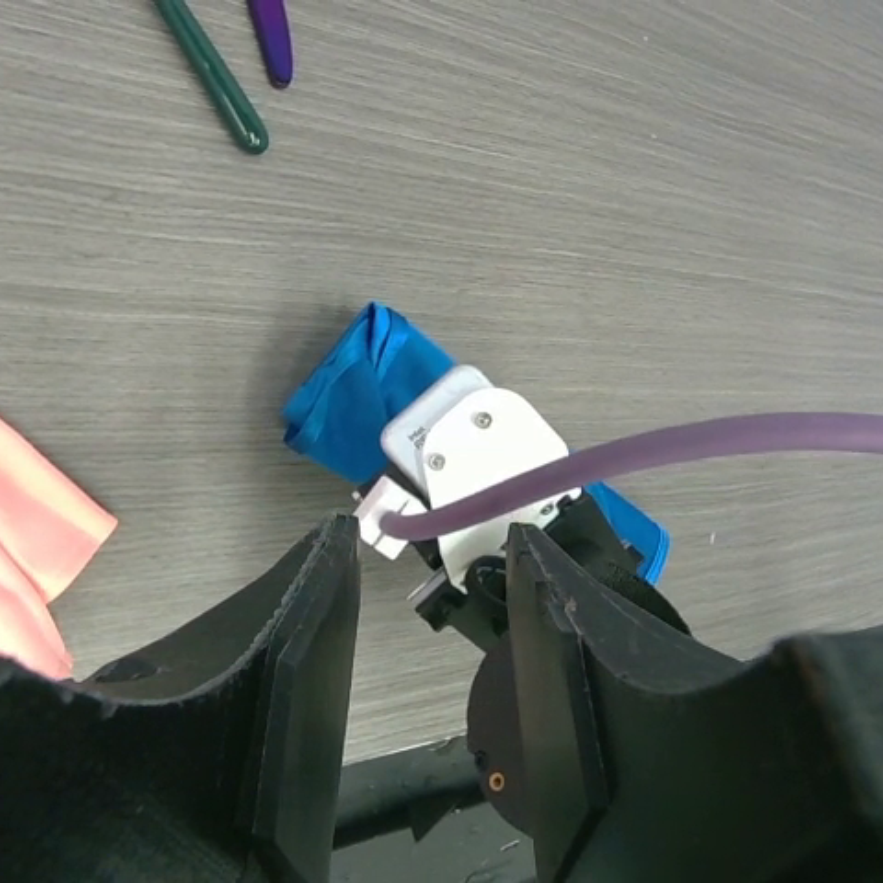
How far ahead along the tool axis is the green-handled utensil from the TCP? 0.251 m
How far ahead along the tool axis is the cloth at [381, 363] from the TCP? 0.155 m
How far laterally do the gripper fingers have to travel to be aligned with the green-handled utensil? Left by 0.098 m
